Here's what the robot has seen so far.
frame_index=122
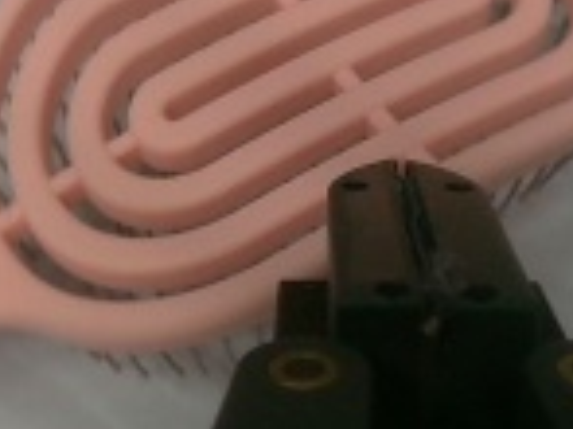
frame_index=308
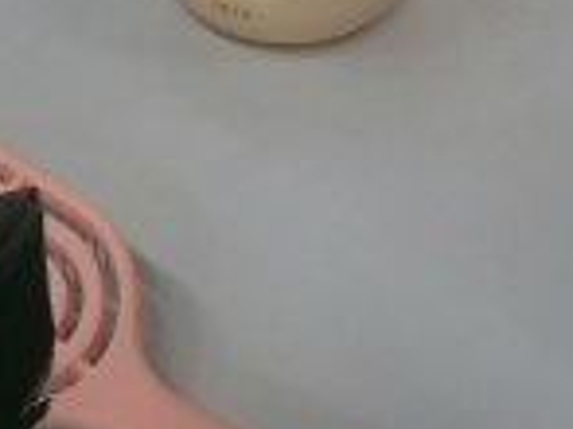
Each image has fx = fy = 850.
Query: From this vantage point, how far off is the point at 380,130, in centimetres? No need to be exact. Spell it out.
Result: thirty-two centimetres
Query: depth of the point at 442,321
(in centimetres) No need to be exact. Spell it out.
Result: twenty-seven centimetres
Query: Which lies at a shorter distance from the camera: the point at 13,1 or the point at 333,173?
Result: the point at 333,173
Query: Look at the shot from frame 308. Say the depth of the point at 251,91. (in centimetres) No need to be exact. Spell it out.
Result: thirty-three centimetres
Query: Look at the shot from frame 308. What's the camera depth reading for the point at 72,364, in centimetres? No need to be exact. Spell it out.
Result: twenty-two centimetres
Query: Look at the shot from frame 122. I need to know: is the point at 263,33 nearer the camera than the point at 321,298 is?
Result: no
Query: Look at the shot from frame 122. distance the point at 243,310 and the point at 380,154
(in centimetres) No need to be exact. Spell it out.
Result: three centimetres
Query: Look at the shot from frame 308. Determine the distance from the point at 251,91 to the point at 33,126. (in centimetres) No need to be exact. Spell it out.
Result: eight centimetres
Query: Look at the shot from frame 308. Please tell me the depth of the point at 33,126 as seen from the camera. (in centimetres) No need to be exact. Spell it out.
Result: thirty-two centimetres
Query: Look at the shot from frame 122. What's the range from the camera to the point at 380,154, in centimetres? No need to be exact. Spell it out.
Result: twelve centimetres
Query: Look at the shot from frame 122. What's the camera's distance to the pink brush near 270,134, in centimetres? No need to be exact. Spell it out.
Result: twelve centimetres
